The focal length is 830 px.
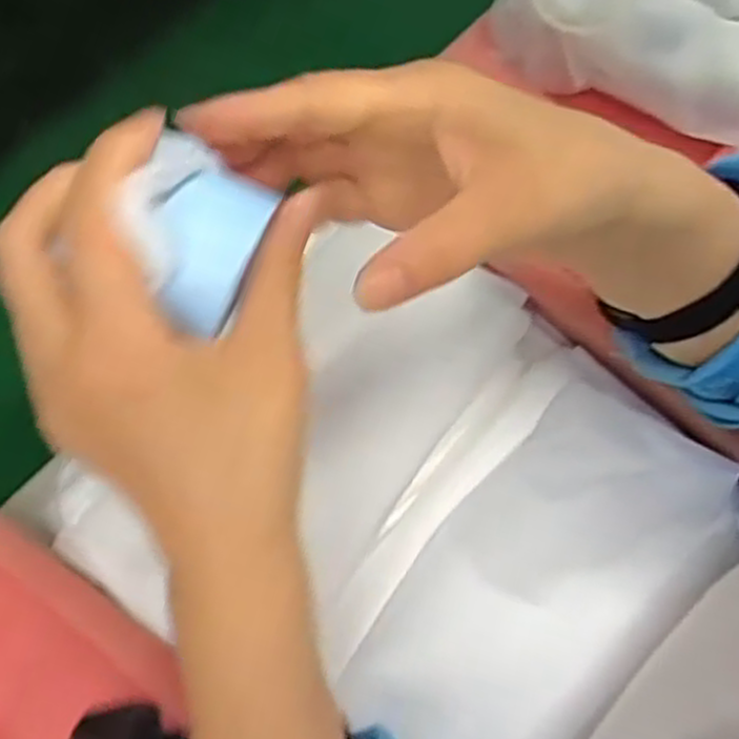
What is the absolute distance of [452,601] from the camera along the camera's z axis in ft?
1.337

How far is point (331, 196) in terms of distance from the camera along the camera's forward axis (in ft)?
1.012

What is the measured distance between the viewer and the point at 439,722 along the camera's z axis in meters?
0.400

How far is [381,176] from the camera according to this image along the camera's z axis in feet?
0.978

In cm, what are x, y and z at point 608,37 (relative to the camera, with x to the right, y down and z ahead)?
(13.0, -18.6, 48.2)

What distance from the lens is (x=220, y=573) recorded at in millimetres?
264

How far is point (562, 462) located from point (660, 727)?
11.2 cm

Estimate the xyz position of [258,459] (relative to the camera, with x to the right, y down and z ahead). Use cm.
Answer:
(-3.6, 2.8, 25.8)

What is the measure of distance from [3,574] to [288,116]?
278 millimetres

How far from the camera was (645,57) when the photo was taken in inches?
19.28

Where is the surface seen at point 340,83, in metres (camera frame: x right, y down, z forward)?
(-0.010, -0.090, 0.260)

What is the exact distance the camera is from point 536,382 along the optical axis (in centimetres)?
45.4

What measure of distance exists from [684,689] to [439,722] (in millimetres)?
113

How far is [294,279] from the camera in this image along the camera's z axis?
257 mm

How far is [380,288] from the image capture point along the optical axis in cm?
24.6
